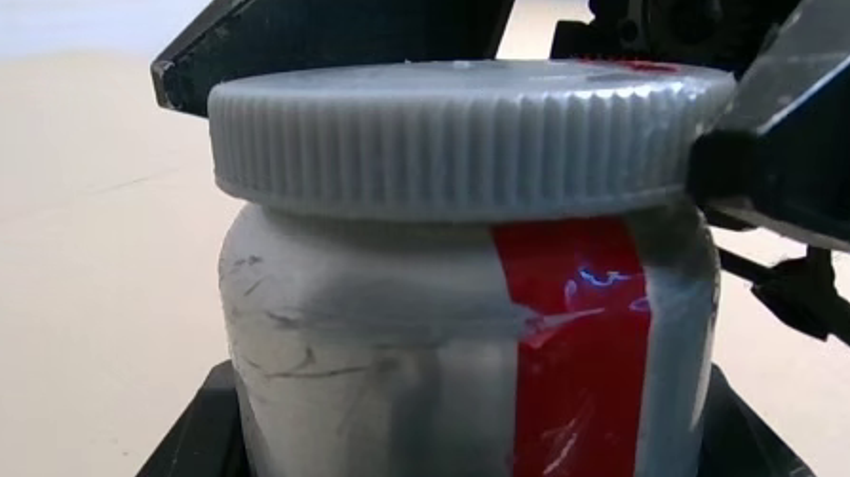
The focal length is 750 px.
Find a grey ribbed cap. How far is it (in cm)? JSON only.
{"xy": [468, 128], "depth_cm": 6.2}
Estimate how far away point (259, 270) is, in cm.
7.5
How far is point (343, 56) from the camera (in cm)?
13.3
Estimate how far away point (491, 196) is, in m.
0.064
